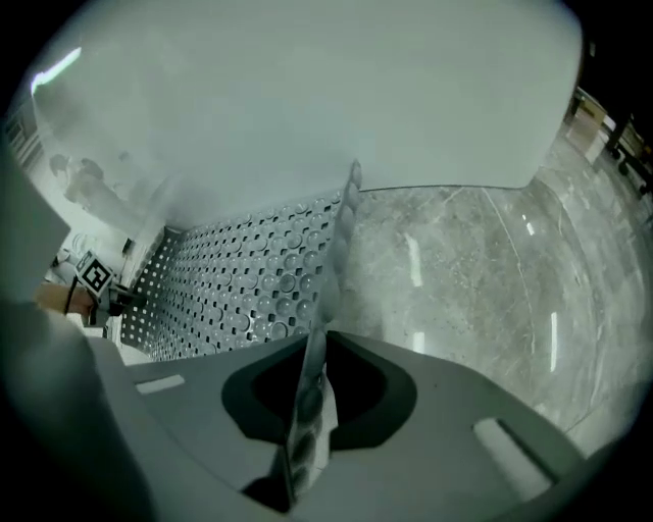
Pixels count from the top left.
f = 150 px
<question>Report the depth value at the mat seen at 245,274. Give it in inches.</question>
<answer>8 in.</answer>
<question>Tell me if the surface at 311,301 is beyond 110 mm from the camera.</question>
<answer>Yes.</answer>
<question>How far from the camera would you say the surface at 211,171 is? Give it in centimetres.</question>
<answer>18 cm.</answer>
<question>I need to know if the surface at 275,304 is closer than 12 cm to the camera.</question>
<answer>No.</answer>
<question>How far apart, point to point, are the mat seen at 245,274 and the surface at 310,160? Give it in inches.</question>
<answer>7 in.</answer>
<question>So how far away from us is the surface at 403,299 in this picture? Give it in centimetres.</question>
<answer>13 cm.</answer>
